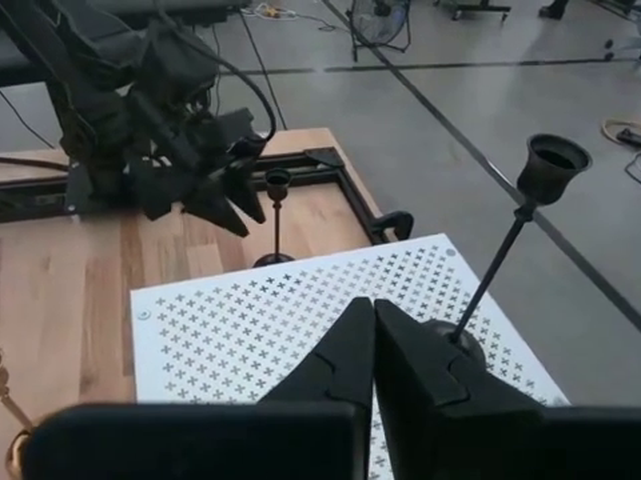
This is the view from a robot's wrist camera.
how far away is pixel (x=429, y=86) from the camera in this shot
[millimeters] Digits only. 3114
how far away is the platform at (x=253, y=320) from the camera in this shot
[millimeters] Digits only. 370
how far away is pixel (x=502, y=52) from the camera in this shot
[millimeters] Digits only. 3734
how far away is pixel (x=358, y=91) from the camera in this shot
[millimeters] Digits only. 2945
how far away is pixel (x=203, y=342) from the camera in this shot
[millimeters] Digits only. 351
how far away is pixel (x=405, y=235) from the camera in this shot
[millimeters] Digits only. 693
